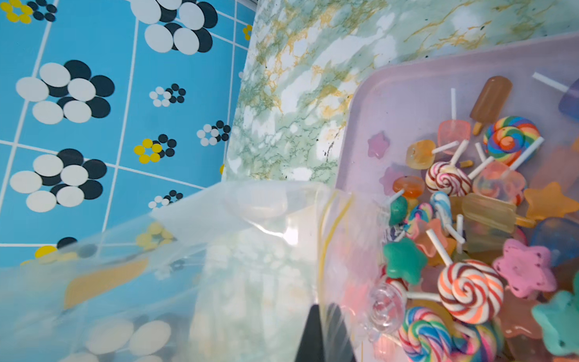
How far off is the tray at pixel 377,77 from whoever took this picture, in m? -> Roughly 0.237 m from the viewpoint.
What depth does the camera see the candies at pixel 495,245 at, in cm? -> The depth is 13.3 cm.
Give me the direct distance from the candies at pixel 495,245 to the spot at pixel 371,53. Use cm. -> 20.1 cm or so.
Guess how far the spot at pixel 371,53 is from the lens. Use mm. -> Roughly 258 mm.
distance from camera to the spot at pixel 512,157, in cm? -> The camera is 14.1 cm from the spot at pixel 512,157.
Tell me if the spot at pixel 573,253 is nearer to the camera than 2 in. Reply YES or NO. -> NO.
